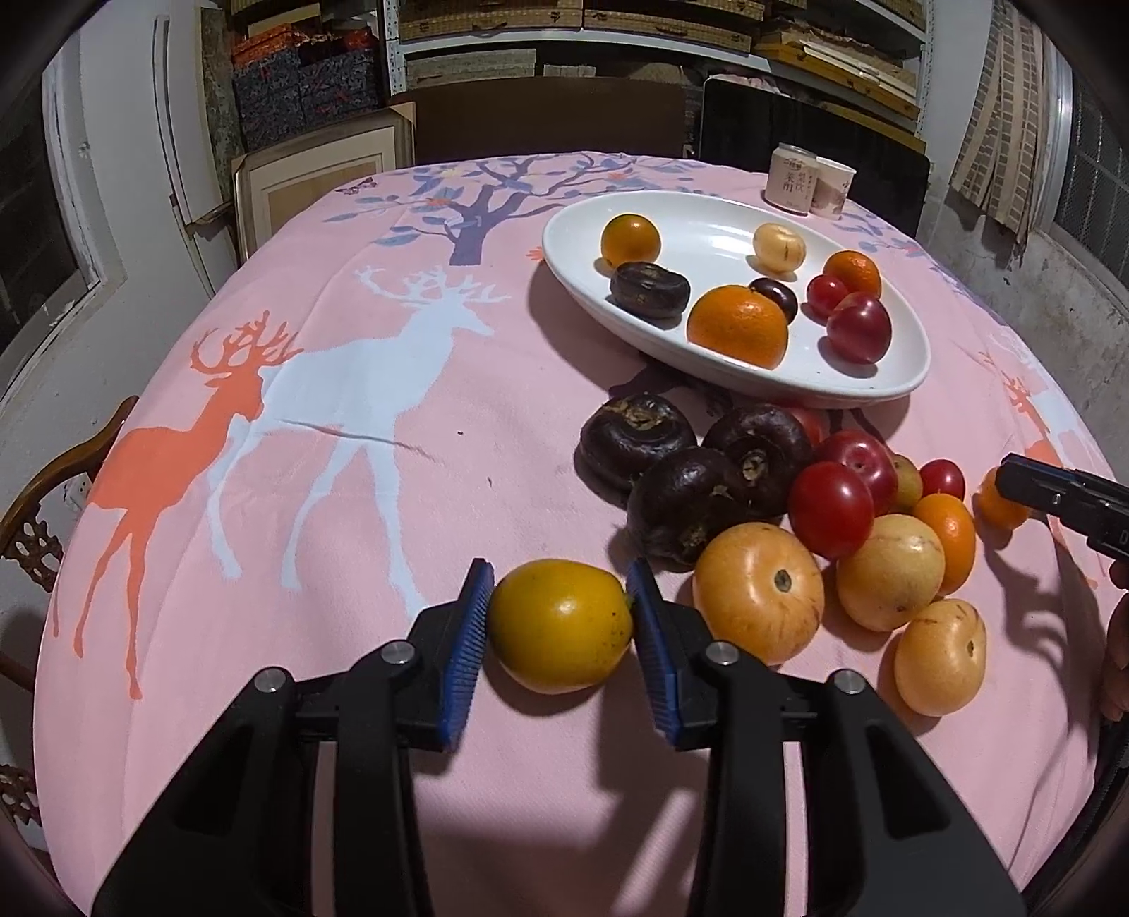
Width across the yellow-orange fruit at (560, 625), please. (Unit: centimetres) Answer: 3.6cm
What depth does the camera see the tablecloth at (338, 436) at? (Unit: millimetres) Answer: 172mm
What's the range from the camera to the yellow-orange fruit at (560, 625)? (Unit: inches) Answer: 3.7in
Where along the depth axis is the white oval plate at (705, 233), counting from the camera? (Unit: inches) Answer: 12.0in
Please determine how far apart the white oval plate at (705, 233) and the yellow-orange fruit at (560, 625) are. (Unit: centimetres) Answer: 33.0cm
